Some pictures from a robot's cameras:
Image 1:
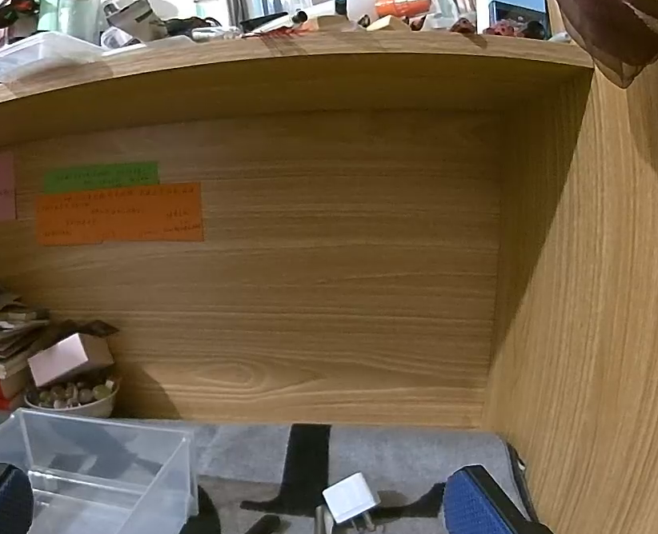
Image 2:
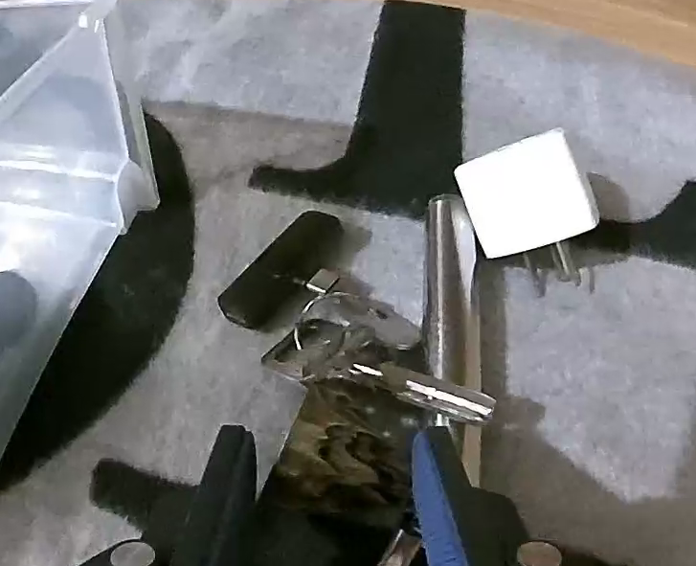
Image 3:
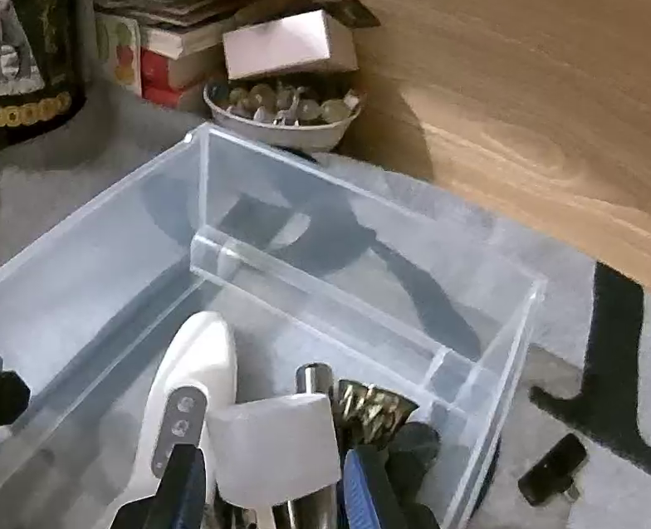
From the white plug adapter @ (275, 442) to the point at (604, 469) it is 0.177 m.
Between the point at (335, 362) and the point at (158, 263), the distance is 0.098 m.
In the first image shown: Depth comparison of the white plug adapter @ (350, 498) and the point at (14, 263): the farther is the point at (14, 263).
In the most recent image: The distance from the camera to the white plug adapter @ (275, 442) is 0.146 m.
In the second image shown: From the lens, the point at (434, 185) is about 0.202 m away.
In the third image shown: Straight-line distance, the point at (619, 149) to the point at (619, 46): 0.075 m.
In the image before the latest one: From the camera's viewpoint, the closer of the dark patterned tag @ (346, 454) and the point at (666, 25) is the dark patterned tag @ (346, 454).
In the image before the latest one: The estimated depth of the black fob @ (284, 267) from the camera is 0.172 m.
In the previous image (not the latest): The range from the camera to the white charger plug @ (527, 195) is 0.161 m.
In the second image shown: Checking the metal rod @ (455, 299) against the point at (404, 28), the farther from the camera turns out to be the point at (404, 28).
